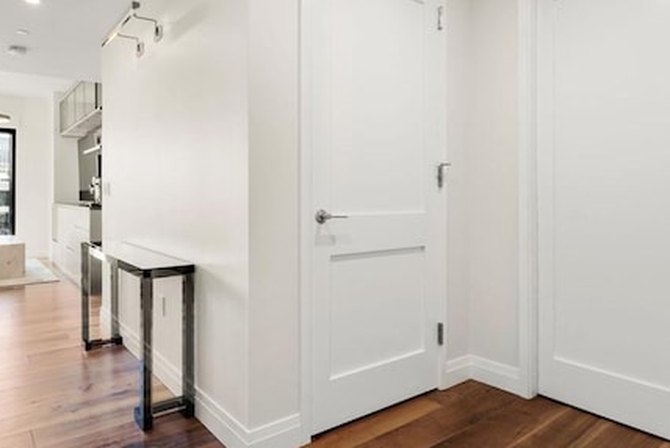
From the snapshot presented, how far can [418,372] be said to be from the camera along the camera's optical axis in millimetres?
2694

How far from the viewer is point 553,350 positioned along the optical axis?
268 cm

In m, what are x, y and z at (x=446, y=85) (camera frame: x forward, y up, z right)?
(2.74, 0.80, 0.64)

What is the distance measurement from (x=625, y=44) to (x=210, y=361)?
2.48m

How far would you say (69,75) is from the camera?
4889 millimetres

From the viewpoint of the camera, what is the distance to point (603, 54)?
2.40 metres

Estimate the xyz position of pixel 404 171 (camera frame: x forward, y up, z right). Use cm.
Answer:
(255, 28, 36)

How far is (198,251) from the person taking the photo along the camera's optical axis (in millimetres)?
2369

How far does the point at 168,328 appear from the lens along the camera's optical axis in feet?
9.20

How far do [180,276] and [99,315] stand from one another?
2.30m

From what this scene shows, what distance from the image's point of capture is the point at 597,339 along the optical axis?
2514 millimetres

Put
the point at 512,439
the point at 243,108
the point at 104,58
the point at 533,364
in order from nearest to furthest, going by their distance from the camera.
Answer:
the point at 243,108 → the point at 512,439 → the point at 533,364 → the point at 104,58

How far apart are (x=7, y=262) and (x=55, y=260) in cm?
136

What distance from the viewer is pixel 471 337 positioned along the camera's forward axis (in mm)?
2985

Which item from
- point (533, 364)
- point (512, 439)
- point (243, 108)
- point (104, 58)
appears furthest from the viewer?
point (104, 58)

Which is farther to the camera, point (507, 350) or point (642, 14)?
point (507, 350)

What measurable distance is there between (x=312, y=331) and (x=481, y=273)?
1.23 m

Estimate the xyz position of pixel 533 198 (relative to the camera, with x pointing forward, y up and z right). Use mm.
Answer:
(2670, 147, 1067)

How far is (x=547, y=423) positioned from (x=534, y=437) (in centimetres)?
18

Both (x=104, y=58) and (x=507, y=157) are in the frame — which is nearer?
(x=507, y=157)

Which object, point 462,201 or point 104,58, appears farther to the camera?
point 104,58

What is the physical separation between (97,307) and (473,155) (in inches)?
150

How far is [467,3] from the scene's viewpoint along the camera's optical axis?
9.37ft
